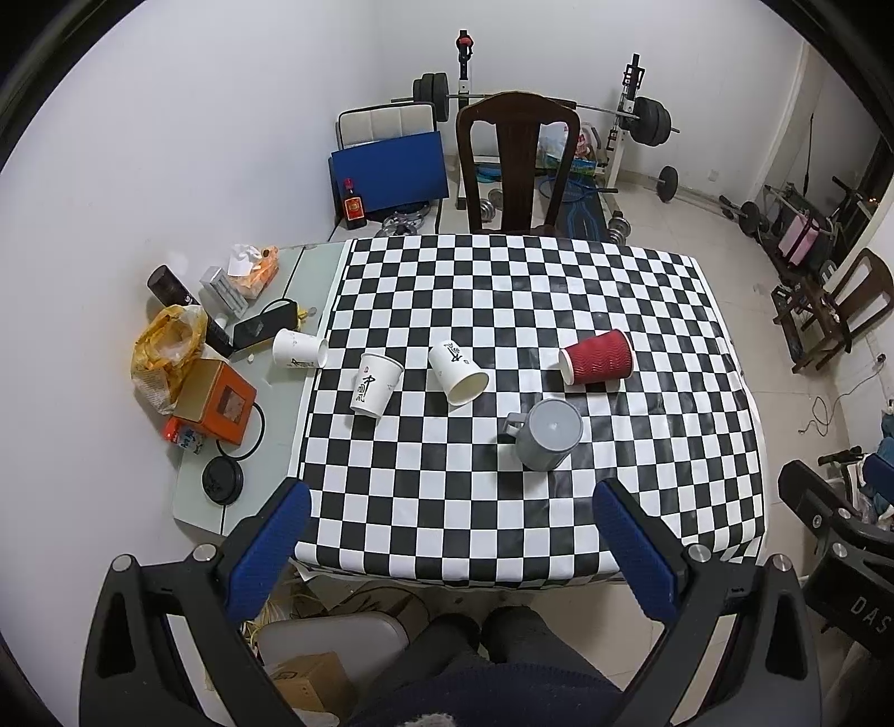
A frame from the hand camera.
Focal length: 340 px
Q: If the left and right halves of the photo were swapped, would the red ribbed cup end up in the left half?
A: Yes
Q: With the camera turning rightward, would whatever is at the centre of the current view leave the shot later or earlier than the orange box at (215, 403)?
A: Later
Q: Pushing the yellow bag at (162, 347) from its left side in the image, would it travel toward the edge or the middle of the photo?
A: The middle
